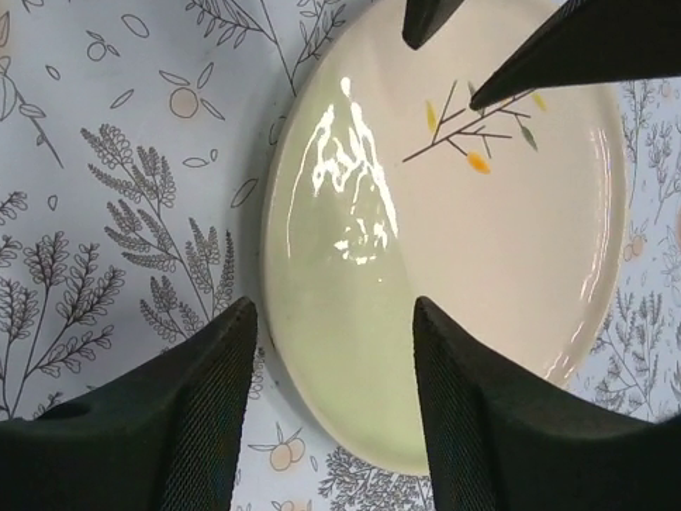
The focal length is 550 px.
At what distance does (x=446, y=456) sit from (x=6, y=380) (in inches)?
4.98

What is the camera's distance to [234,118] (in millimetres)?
181

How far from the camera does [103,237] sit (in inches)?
6.48

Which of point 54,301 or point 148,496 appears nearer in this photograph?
point 148,496

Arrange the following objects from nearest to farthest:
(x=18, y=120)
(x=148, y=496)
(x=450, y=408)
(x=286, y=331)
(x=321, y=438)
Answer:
(x=148, y=496)
(x=450, y=408)
(x=18, y=120)
(x=286, y=331)
(x=321, y=438)

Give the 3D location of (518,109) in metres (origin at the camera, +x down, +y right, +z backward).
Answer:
(-0.065, 0.079, -0.243)

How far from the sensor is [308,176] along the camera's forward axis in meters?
0.198

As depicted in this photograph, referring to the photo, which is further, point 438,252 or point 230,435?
point 438,252

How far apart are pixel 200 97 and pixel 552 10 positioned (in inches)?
6.50

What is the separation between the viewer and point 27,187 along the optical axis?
0.496 feet

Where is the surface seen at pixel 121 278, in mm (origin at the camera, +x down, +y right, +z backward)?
(7, -67, -169)

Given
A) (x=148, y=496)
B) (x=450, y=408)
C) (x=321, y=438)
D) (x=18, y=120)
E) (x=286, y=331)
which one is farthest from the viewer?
(x=321, y=438)

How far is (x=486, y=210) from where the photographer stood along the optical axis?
0.792 feet

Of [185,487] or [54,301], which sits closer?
[185,487]

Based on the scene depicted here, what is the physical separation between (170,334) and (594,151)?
0.229 metres

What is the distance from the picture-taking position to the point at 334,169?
0.202m

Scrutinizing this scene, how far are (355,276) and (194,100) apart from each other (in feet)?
0.291

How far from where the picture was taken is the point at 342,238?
8.30 inches

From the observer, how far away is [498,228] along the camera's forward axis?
24.8 centimetres

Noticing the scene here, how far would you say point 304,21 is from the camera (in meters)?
0.189

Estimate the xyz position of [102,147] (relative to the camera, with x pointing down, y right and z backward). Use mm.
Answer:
(-32, -70, -160)

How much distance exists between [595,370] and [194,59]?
28.2 cm

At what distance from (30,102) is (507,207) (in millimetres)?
189
